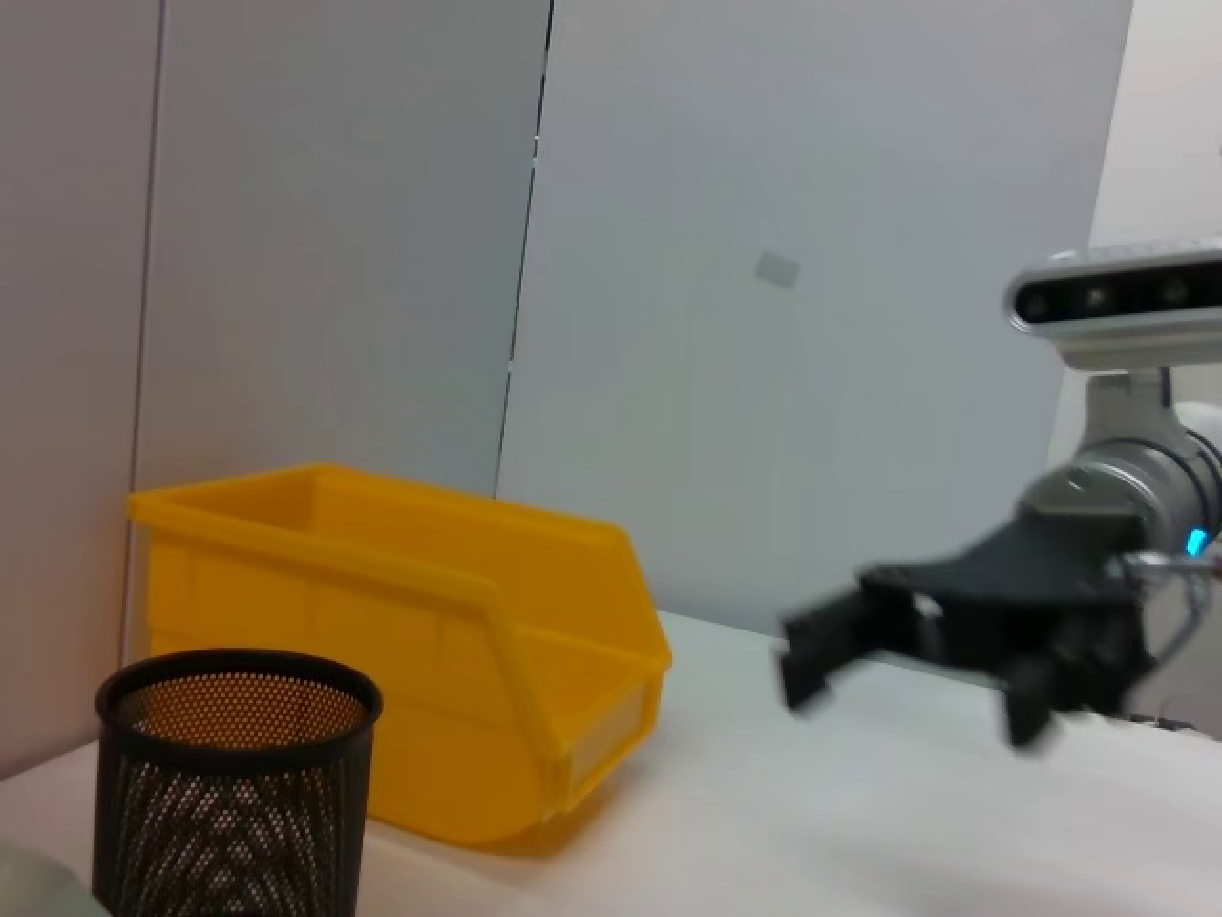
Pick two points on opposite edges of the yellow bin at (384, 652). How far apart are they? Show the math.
Physical size ≈ 24.0 cm
Opposite edges: (142, 601), (657, 711)
Size in pixels = √((657 − 142)² + (711 − 601)²) = 527 px
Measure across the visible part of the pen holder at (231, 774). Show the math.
Physical size ≈ 7.5 cm
Opposite edges: (96, 783), (369, 783)
Size in pixels = 369 − 96 = 273 px
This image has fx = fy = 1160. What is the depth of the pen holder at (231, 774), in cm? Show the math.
Depth = focal length × physical size / size in pixels = 1160 × 7.5 / 273 = 31.9 cm
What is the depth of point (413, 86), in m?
0.70
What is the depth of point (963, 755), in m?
0.66
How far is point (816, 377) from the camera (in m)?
0.84
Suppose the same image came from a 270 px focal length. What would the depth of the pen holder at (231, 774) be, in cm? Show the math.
Depth = focal length × physical size / size in pixels = 270 × 7.5 / 273 = 7.4 cm
